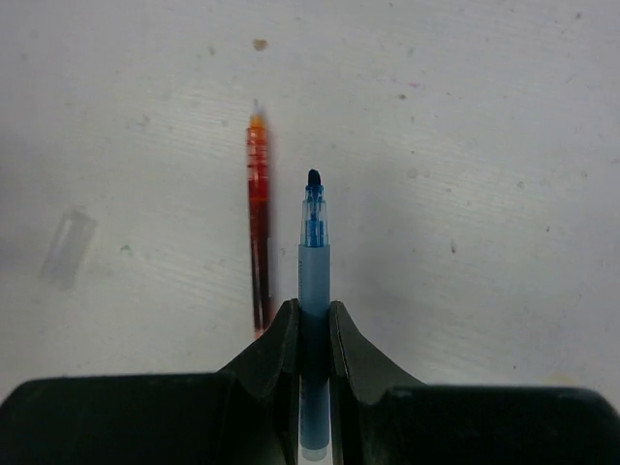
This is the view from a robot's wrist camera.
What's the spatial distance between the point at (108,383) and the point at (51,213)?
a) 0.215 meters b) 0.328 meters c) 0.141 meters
a
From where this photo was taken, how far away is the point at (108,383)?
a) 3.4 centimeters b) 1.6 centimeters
a
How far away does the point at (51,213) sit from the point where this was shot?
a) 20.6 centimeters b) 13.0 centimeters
a
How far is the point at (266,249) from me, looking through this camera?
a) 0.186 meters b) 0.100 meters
a
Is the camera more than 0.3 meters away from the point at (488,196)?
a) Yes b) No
b
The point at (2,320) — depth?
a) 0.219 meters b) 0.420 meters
a
